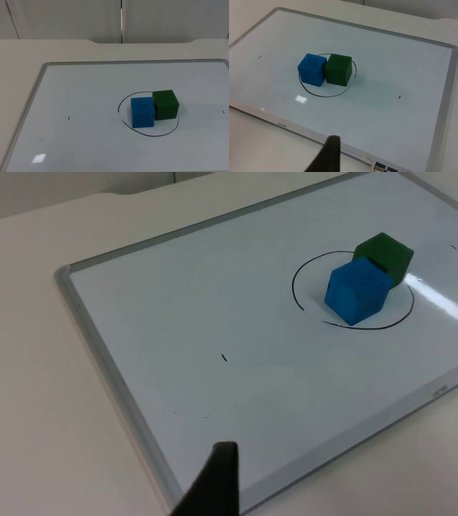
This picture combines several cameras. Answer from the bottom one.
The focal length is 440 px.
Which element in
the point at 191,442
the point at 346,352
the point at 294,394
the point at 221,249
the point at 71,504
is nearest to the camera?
the point at 71,504

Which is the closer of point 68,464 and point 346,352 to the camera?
point 68,464

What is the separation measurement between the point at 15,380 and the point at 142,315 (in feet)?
0.499

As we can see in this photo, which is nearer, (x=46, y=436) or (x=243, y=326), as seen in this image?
(x=46, y=436)

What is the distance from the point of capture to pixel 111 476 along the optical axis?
394 mm

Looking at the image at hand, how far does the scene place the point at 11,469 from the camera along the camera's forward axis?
15.65 inches

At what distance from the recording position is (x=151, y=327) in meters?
0.511

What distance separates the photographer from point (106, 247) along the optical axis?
61.2cm

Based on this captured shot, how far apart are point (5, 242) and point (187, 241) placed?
0.252 m

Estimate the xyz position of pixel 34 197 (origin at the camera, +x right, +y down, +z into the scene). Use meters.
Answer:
(-0.298, -0.233, 0.669)

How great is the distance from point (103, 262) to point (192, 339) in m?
0.187

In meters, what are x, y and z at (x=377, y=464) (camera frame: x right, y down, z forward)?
(0.133, 0.103, 0.406)

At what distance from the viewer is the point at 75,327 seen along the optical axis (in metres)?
0.512

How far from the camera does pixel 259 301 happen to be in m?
0.540

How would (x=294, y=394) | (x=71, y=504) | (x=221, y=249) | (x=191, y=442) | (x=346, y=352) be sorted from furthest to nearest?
1. (x=221, y=249)
2. (x=346, y=352)
3. (x=294, y=394)
4. (x=191, y=442)
5. (x=71, y=504)

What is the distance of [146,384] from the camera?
1.505ft

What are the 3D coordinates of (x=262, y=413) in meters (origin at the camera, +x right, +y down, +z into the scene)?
(0.031, 0.061, 0.437)

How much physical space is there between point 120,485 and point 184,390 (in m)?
0.113

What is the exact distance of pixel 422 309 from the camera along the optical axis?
1.746 ft

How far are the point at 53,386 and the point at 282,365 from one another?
9.49 inches

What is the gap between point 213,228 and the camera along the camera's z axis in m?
0.639

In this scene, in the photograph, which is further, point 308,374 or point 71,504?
point 308,374

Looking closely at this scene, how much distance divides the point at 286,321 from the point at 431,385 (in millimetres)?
170
